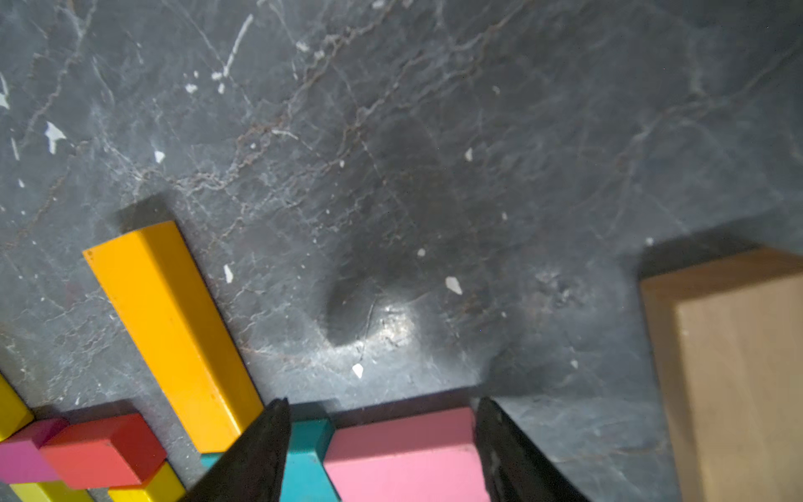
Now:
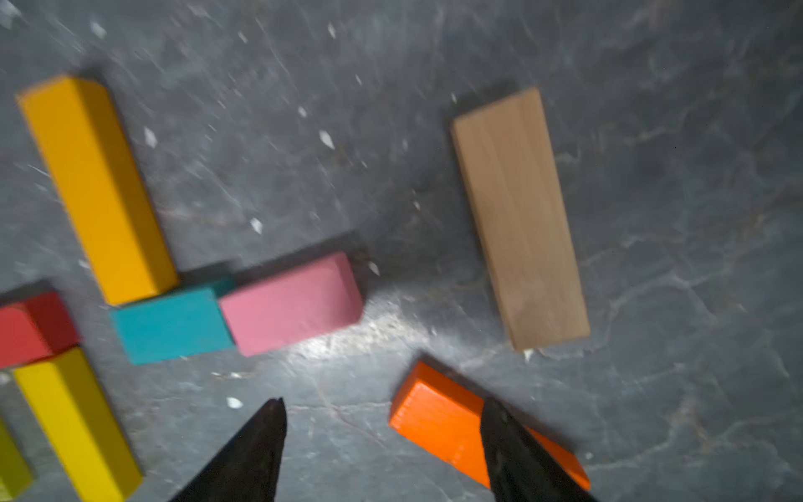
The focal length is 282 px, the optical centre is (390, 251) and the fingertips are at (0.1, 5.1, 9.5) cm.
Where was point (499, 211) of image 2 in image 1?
[727, 415]
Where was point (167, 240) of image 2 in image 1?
[252, 377]
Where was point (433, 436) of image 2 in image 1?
out of view
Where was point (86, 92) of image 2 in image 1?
[155, 239]
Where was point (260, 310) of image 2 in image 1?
[377, 481]
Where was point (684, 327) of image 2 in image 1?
out of view
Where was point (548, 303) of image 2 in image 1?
out of view
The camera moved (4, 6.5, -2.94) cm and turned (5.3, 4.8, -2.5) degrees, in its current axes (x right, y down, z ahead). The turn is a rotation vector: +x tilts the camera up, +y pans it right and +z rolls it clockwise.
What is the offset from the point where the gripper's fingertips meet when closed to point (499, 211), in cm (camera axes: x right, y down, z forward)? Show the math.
Match in image 1: (727, 415)
Lens distortion: small
Without the rotation = (727, 415) rotated by (-5.3, -4.8, 2.5) degrees = (685, 449)
Parallax in y = 449 - 211 = 238 px
Pixels from centre = 449 - 251 = 198 px
Depth = (focal length · move down - pixels from centre · move ahead) / parallax = (282 · 6.5 - 198 · (-2.94)) / 238 = (1833 - (-582.12)) / 238 = 2415.12 / 238 = 10.1 cm
Right of the camera = (x - centre x) · depth / focal length = (499 - 390) · 10.1 / 282 = 3.9 cm
Down from the camera = (y - centre y) · depth / focal length = (211 - 251) · 10.1 / 282 = -1.4 cm
From the fingertips = (right, down, depth) - fingertips = (3.9, -1.4, 10.1) - (0.1, 5.1, 9.5) = (3.8, -6.5, 0.6) cm
Would closing now pinch that exact spot? no
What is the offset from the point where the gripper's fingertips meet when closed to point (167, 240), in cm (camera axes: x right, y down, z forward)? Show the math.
Match in image 1: (252, 377)
Lens distortion: small
Without the rotation = (252, 377) rotated by (-5.3, -4.8, 2.5) degrees = (207, 410)
Parallax in y = 410 - 240 = 170 px
Pixels from centre = 410 - 251 = 159 px
Depth = (focal length · move down - pixels from centre · move ahead) / parallax = (282 · 6.5 - 159 · (-2.94)) / 170 = (1833 - (-467.46)) / 170 = 2300.46 / 170 = 13.5 cm
Right of the camera = (x - centre x) · depth / focal length = (167 - 390) · 13.5 / 282 = -10.7 cm
Down from the camera = (y - centre y) · depth / focal length = (240 - 251) · 13.5 / 282 = -0.5 cm
From the fingertips = (right, down, depth) - fingertips = (-10.7, -0.5, 13.5) - (0.1, 5.1, 9.5) = (-10.8, -5.6, 4.0) cm
Would closing now pinch that exact spot? no
